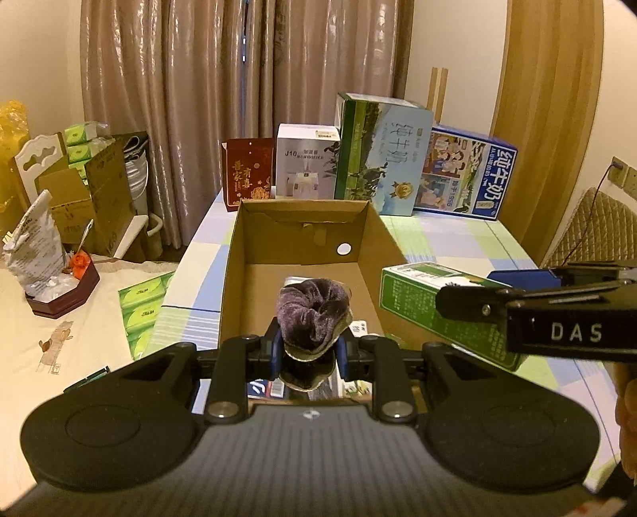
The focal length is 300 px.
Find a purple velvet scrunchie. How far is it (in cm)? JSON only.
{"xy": [313, 312], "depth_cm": 13.2}
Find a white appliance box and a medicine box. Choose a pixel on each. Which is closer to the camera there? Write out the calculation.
White appliance box: pixel (305, 167), depth ≈ 62.7 cm
Medicine box: pixel (414, 302), depth ≈ 18.2 cm
Comparison: 18.2 < 62.7
Answer: medicine box
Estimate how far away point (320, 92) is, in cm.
133.0
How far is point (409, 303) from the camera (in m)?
0.187
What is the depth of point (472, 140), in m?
0.622
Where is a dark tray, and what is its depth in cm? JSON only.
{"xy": [64, 290], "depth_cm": 68.2}
